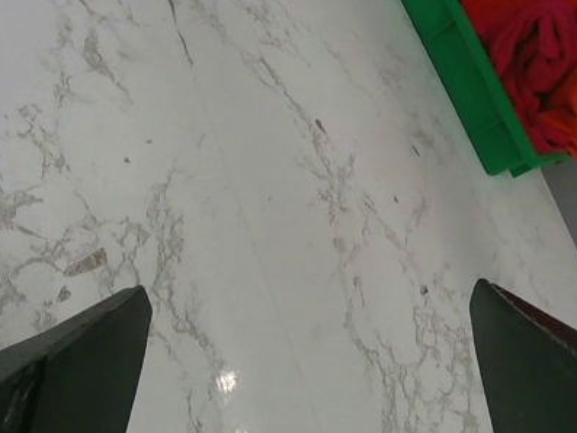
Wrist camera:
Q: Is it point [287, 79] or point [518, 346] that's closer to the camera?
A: Point [518, 346].
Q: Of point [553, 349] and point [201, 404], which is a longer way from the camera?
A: Point [201, 404].
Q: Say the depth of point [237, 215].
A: 37.8 centimetres.
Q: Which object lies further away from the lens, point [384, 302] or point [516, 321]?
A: Point [384, 302].
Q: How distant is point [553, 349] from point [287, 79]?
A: 39.9 centimetres.
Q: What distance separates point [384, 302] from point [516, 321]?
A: 32.4 centimetres.
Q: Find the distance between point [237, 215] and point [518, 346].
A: 27.7 centimetres.
